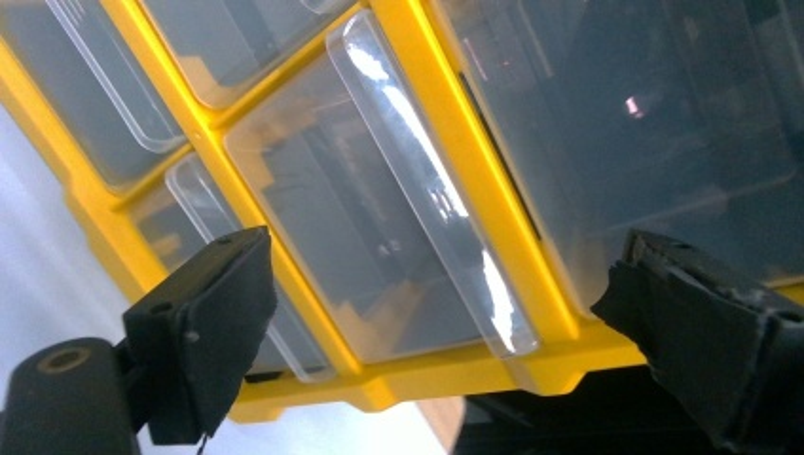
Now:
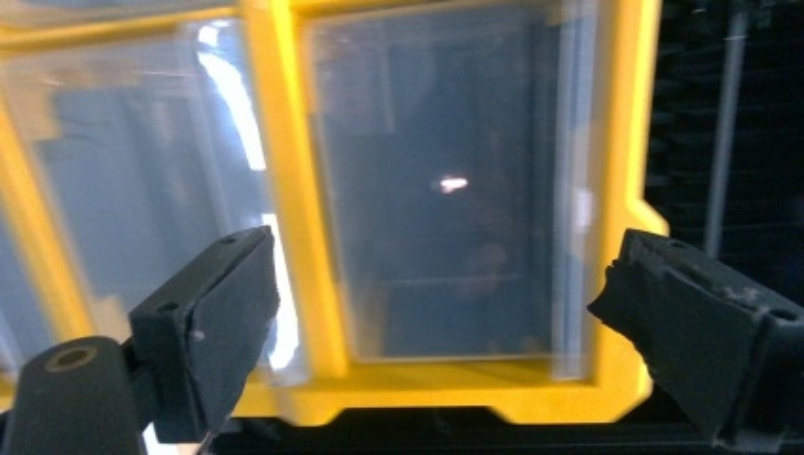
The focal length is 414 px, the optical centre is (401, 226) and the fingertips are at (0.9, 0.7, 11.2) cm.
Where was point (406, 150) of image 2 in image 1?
[574, 88]
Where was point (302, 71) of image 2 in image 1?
[440, 35]
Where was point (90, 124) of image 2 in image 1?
[295, 174]
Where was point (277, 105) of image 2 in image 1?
[426, 77]
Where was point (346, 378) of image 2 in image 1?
[578, 339]
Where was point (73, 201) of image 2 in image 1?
[300, 239]
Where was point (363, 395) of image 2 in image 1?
[603, 354]
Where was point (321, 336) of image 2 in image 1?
[538, 299]
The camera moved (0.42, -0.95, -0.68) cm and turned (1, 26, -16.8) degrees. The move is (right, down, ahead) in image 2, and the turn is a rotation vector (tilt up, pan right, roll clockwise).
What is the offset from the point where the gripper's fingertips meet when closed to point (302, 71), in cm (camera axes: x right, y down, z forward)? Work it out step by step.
Match in image 1: (440, 35)
Lens distortion: small
Corrected for the turn = (440, 35) rotated by (-1, -26, 16.8) degrees = (305, 30)
Disparity in y = 30 − 71 = -41 px
Pixels from centre = 30 − 226 = -196 px
Depth = (focal length × move down − pixels from centre × move ahead) ÷ disparity = (414 × (-0.95) − (-196) × (-0.68)) ÷ (-41) = (-393.3 − 133.28) ÷ (-41) = -526.58 ÷ (-41) = 12.8 cm
Right of the camera = (x − centre x) × depth ÷ focal length = (302 − 401) × 12.8 ÷ 414 = -3.1 cm
Down from the camera = (y − centre y) × depth ÷ focal length = (71 − 226) × 12.8 ÷ 414 = -4.8 cm
From the fingertips = (right, down, depth) − fingertips = (-3.1, -4.8, 12.8) − (0.9, 0.7, 11.2) = (-4.0, -5.5, 1.6) cm
Between the fingers? no
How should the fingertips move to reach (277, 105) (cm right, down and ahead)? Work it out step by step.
Match in image 1: (426, 77)
Lens distortion: small
Corrected for the turn = (426, 77) rotated by (-1, -26, 16.8) degrees = (278, 63)
Disparity in y = 63 − 105 = -42 px
Pixels from centre = 63 − 226 = -163 px
Depth = (focal length × move down − pixels from centre × move ahead) ÷ disparity = (414 × (-0.95) − (-163) × (-0.68)) ÷ (-42) = (-393.3 − 110.84) ÷ (-42) = -504.14 ÷ (-42) = 12.0 cm
Right of the camera = (x − centre x) × depth ÷ focal length = (277 − 401) × 12.0 ÷ 414 = -3.6 cm
Down from the camera = (y − centre y) × depth ÷ focal length = (105 − 226) × 12.0 ÷ 414 = -3.5 cm
From the fingertips = (right, down, depth) − fingertips = (-3.6, -3.5, 12.0) − (0.9, 0.7, 11.2) = (-4.5, -4.2, 0.8) cm
Between the fingers? no
